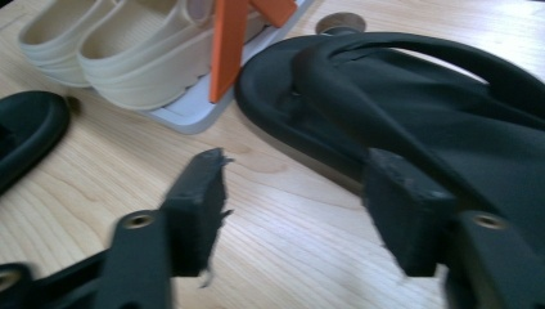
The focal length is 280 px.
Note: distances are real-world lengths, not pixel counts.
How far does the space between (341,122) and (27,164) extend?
27.1 centimetres

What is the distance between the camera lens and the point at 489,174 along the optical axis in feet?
0.507

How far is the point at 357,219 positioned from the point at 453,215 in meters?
0.108

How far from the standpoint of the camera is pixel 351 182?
0.188 m

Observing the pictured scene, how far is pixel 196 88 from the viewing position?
250 millimetres

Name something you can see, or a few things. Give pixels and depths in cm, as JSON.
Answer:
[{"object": "sole", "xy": [450, 129], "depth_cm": 17.2}]

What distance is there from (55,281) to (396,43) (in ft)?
0.641

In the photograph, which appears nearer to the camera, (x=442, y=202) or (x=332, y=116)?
(x=442, y=202)

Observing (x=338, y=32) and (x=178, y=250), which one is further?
(x=338, y=32)

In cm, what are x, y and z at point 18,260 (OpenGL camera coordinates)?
(-18.4, -7.7, -20.2)

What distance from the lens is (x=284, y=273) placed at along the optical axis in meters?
0.165

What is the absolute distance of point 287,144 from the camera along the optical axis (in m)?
0.203

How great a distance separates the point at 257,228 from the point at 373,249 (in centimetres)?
7.2

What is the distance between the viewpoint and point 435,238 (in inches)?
2.82

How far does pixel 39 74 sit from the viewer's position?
335mm

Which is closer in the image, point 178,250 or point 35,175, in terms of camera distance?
point 178,250

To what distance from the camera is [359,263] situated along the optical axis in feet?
0.527

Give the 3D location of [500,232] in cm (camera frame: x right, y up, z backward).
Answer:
(5.1, -1.7, -6.2)
